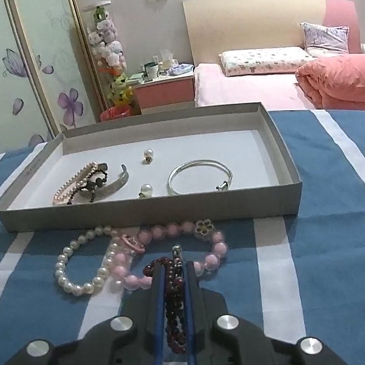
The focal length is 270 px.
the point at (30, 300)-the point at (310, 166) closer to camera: the point at (30, 300)
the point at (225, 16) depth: 185.4 cm
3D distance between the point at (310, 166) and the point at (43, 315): 31.0 cm
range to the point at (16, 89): 126.3 cm
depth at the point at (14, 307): 19.0 cm
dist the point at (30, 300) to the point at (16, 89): 148.1 cm
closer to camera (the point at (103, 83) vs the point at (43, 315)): the point at (43, 315)
